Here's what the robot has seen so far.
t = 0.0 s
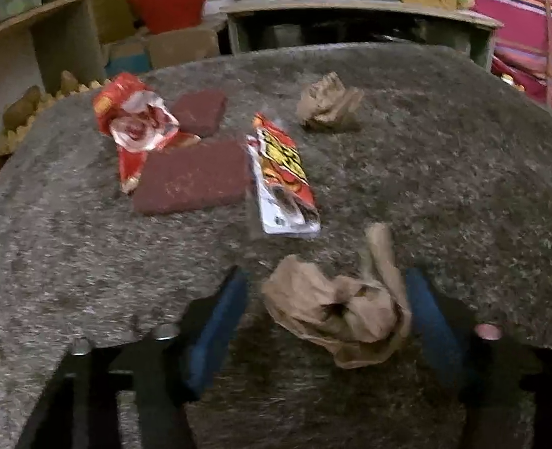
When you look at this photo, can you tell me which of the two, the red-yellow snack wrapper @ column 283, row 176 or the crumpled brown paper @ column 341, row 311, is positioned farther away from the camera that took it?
Farther: the red-yellow snack wrapper
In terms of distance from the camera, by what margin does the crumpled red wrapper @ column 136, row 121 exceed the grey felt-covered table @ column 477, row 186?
The crumpled red wrapper @ column 136, row 121 is farther by 4.2 cm.
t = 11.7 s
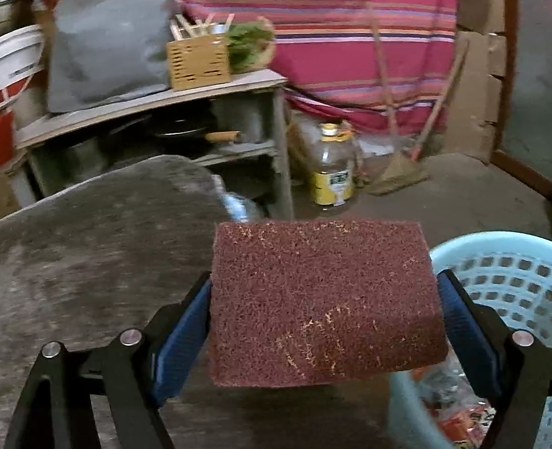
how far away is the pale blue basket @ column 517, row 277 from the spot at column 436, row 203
That's roughly 99.2 cm.
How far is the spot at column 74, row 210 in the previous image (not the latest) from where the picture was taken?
Roughly 21.6 cm.
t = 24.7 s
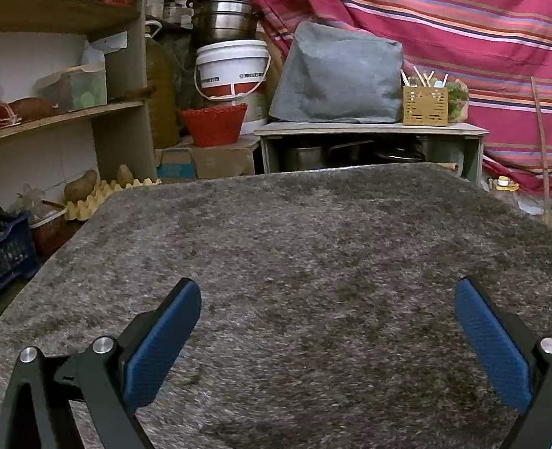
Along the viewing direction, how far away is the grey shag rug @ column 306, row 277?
31.1 cm from the camera.
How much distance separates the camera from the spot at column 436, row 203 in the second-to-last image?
Roughly 114.5 cm.
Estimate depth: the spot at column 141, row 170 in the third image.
Roughly 95.2 cm.
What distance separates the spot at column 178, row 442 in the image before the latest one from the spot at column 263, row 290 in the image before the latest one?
They're about 12.8 cm apart.
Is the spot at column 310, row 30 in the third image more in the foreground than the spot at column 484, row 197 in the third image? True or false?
false
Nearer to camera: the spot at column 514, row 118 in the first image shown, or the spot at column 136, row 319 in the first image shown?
The spot at column 136, row 319 in the first image shown is the nearer one.
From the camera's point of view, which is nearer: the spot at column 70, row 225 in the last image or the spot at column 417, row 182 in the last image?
Going with the spot at column 417, row 182 in the last image.
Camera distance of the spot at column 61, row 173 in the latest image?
82.1 cm from the camera.
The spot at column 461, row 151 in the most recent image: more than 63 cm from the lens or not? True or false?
true
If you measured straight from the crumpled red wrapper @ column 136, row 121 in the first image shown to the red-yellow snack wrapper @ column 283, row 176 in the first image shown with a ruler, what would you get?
Somewhere around 13.9 cm.
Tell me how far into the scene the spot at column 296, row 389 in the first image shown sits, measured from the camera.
Its depth is about 11.6 cm.
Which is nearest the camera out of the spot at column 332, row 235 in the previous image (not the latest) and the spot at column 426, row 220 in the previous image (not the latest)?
The spot at column 332, row 235 in the previous image (not the latest) is in front.
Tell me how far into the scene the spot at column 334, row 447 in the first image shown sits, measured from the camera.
9.7 cm from the camera.
